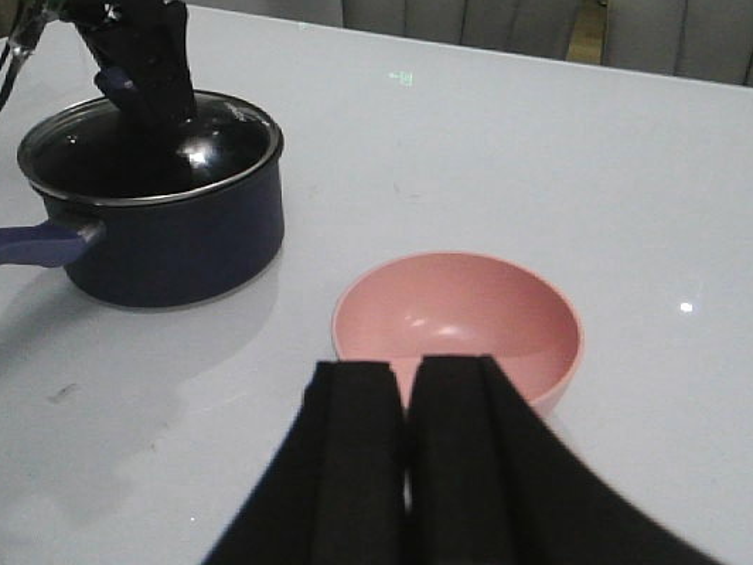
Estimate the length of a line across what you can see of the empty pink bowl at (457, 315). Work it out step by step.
Physical span ≈ 13.3 cm
Edges: (333, 321), (581, 339)
Apparent span = sqrt((581 - 333)^2 + (339 - 321)^2) = 249 px
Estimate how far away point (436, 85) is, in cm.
82.3
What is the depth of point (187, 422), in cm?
39.1
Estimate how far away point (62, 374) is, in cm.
42.2
